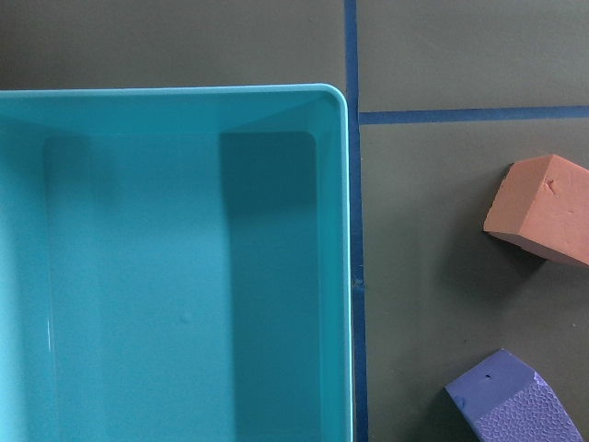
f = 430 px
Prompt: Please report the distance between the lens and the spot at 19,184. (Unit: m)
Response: ~0.32 m

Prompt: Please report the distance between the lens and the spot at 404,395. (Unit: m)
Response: ~0.36 m

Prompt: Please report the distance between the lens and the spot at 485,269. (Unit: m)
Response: ~0.36 m

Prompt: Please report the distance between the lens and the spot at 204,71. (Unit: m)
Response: ~0.34 m

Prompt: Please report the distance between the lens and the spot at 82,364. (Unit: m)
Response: ~0.35 m

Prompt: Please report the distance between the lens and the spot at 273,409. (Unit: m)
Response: ~0.36 m

